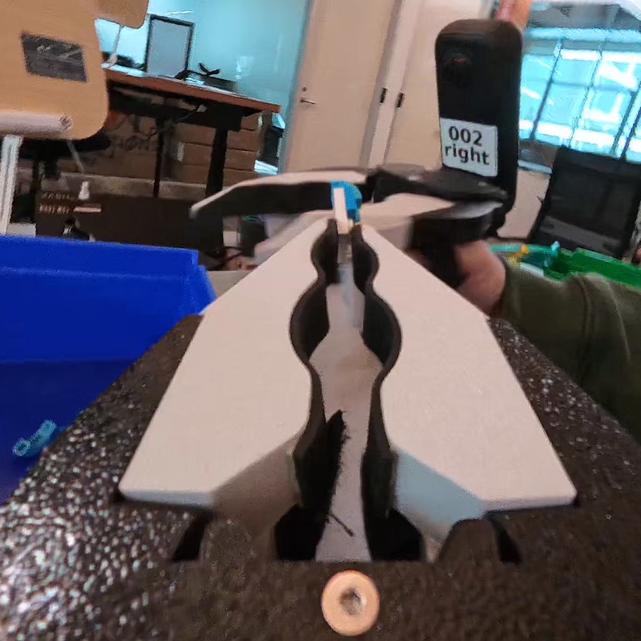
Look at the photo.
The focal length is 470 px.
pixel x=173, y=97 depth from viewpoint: 190 cm
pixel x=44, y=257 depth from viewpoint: 37 cm
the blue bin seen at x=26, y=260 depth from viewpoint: 37 cm
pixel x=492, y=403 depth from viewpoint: 8 cm
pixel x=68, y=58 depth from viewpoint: 50 cm
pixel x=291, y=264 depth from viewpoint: 11 cm
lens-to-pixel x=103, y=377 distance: 40 cm
